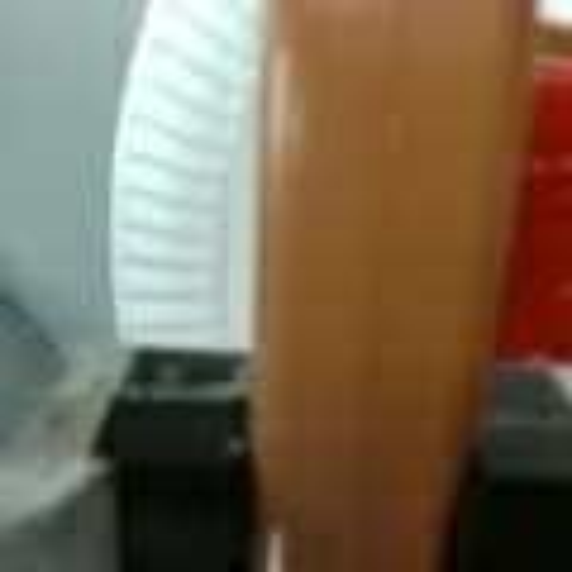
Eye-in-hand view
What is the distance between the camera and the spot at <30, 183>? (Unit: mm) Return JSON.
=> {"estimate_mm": 240}
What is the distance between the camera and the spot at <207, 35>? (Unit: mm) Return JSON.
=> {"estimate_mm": 161}
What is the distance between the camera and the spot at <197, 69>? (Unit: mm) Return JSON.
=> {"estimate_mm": 165}
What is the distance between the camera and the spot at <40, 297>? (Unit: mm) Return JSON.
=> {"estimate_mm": 251}
